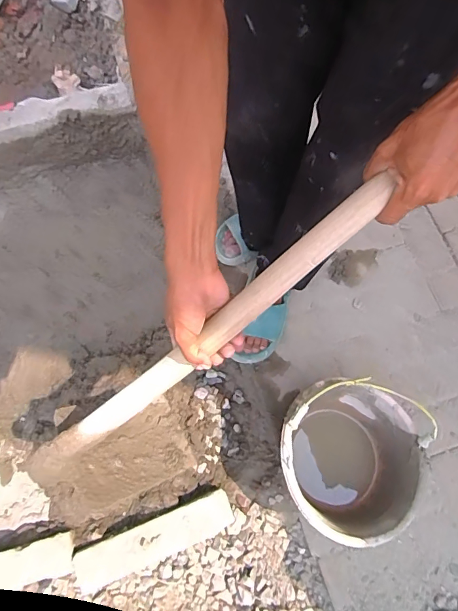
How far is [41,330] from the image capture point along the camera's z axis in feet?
3.949

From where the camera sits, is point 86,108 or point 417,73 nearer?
point 417,73

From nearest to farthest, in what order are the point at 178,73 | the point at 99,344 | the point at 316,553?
1. the point at 178,73
2. the point at 316,553
3. the point at 99,344

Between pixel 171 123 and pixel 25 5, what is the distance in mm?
1770

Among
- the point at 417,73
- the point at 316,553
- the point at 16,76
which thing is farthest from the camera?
the point at 16,76

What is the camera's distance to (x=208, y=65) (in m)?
0.366

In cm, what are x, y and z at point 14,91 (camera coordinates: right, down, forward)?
(-77.6, -77.6, 150.5)

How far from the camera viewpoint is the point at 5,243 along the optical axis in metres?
1.294

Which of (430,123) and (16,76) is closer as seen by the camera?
(430,123)

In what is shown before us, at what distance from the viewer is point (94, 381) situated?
1.016 meters

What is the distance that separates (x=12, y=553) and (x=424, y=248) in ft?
4.080

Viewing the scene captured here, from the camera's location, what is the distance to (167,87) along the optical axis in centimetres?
36.3

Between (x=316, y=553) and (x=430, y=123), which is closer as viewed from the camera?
(x=430, y=123)

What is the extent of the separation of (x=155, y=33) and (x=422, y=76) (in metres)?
0.321

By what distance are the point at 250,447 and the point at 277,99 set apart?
2.479 feet

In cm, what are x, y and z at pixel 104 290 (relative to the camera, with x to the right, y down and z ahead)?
(-37.8, -4.7, 126.0)

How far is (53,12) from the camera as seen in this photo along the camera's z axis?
1607 mm

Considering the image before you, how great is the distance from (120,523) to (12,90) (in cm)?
149.5

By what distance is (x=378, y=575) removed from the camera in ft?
2.946

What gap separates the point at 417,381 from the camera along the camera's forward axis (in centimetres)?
103.5

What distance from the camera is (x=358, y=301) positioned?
1.117 metres

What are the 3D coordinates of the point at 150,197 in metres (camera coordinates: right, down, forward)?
(-0.259, -0.353, 1.364)

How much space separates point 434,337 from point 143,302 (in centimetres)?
80.8
